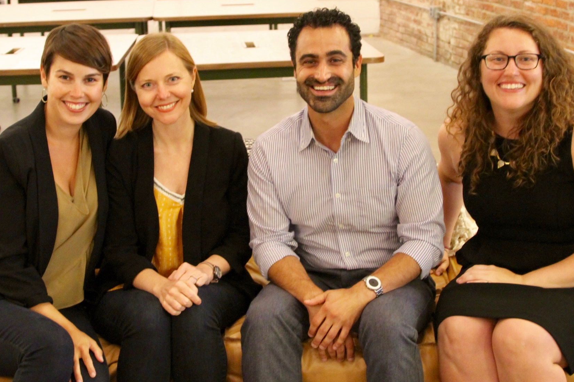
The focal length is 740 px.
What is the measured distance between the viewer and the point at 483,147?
6.60 feet

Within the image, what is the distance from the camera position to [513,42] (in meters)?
1.92

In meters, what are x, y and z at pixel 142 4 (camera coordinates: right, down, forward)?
(-1.09, -1.41, 5.57)

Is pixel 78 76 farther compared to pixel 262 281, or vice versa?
pixel 262 281

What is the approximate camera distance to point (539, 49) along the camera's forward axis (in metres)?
1.91

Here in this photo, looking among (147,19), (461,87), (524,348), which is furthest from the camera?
(147,19)

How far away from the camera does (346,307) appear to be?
1.88m

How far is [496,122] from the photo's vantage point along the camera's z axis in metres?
2.05

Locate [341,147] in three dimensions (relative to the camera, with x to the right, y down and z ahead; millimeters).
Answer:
(151, -122, 2053)

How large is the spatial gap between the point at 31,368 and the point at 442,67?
6.22 m

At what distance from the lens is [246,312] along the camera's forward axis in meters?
2.09

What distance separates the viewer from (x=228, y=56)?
12.2 feet

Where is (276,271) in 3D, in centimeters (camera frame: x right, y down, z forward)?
(-3, 22, 201)

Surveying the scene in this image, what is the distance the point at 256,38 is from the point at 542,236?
2.63m

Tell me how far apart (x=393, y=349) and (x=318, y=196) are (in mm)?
496

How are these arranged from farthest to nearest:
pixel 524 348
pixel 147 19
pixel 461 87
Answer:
pixel 147 19, pixel 461 87, pixel 524 348

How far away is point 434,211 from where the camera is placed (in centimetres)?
201

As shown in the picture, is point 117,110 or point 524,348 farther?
point 117,110

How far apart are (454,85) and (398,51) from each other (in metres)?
1.90

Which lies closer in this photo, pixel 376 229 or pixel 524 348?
pixel 524 348

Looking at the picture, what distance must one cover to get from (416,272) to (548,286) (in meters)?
0.33

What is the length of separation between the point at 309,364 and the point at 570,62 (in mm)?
1051

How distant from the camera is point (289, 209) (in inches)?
83.0
